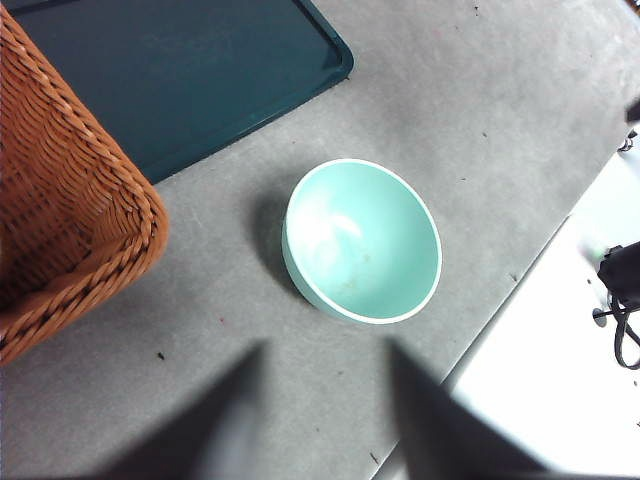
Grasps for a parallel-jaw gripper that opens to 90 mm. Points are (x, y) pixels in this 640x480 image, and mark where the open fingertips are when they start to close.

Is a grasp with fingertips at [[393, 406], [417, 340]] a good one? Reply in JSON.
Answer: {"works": false, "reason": "misses"}

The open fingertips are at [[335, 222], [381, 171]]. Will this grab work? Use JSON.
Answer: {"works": true}

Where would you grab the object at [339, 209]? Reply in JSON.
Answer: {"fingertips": [[366, 266], [425, 326]]}

